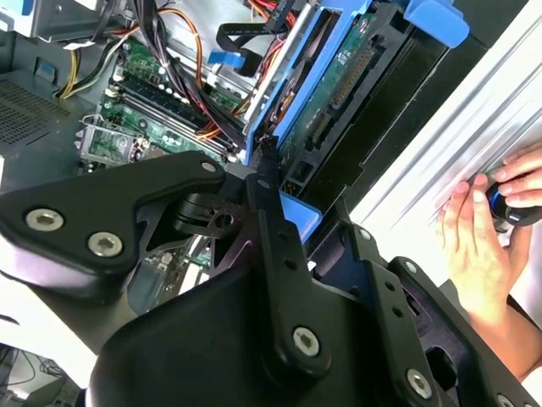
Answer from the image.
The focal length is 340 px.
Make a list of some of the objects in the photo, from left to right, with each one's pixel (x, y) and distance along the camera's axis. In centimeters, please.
- black cable bundle: [152, 25]; 27.6 cm
- green motherboard: [158, 135]; 40.1 cm
- blue plastic bracket: [306, 217]; 12.5 cm
- green motherboard: [331, 90]; 11.9 cm
- blue plastic bracket: [439, 19]; 9.8 cm

